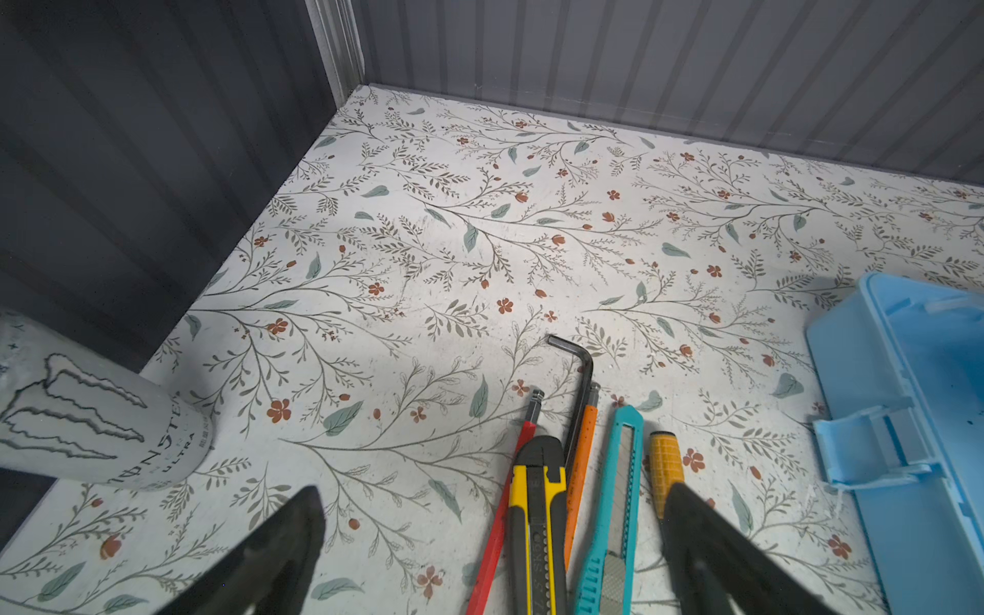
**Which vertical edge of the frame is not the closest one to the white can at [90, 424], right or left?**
right

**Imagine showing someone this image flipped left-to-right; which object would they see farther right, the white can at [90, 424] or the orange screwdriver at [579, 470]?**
the white can

